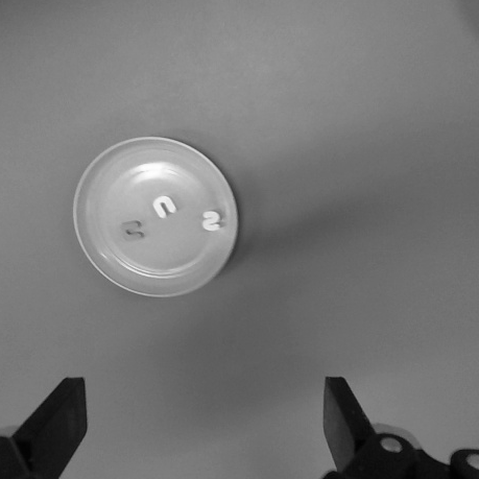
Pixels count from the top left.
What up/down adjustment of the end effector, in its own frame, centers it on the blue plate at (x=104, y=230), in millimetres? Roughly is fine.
Move 36 mm up.
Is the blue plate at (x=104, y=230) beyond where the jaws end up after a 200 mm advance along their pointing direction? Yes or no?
Yes.
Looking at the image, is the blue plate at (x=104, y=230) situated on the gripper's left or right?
Left for the blue plate at (x=104, y=230).
